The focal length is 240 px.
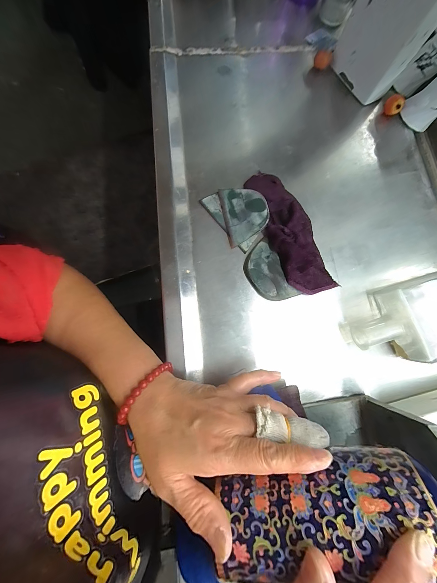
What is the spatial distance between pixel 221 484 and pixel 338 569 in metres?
0.08

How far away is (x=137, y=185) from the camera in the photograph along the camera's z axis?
2.978ft

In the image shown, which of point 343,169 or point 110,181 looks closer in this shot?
point 343,169

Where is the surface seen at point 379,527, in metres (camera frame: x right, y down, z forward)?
(0.102, 0.146, 0.167)

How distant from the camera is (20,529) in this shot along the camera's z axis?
0.522 ft

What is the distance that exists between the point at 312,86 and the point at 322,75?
21mm

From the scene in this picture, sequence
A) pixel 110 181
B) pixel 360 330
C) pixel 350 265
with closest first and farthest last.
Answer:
pixel 360 330
pixel 350 265
pixel 110 181

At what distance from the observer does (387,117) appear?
368 mm

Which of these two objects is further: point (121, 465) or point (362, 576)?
point (121, 465)

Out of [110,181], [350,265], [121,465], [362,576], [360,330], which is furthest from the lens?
[110,181]

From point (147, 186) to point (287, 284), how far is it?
800 mm

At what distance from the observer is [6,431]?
0.16 m

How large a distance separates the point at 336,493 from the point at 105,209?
3.533 ft

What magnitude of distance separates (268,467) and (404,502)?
87 millimetres

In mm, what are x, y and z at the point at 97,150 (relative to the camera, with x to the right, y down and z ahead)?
(-557, -661, 1033)

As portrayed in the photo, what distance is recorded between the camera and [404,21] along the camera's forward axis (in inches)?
10.43

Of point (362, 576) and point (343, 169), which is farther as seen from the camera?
point (343, 169)

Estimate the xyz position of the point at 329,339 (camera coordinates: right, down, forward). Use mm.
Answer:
(148, 59, 324)

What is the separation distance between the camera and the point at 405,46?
281 mm

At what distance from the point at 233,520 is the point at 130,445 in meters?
0.12

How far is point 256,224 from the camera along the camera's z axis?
311 mm

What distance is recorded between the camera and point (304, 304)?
1.052 ft

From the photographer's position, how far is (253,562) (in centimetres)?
18.1
